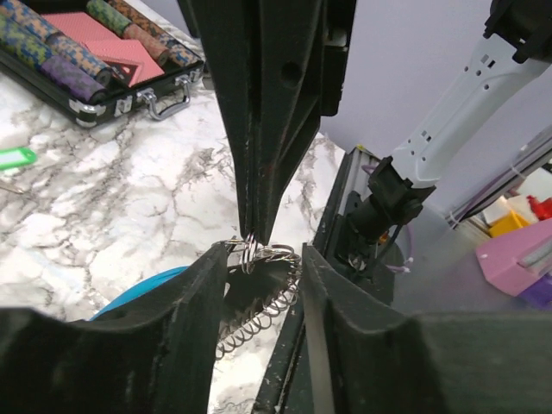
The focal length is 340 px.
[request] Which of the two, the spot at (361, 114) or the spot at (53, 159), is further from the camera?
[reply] The spot at (361, 114)
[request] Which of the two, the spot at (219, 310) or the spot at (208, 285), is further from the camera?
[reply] The spot at (219, 310)
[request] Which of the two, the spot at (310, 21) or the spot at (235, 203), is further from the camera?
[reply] The spot at (235, 203)
